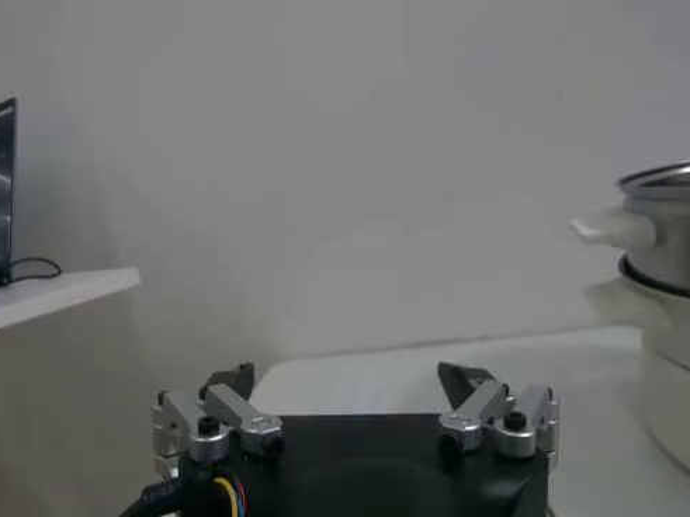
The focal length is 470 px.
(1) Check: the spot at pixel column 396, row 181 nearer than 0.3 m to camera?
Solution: Nope.
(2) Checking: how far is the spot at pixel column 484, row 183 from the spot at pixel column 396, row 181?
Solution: That's roughly 0.119 m.
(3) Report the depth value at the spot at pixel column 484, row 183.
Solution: 0.649 m, roughly.
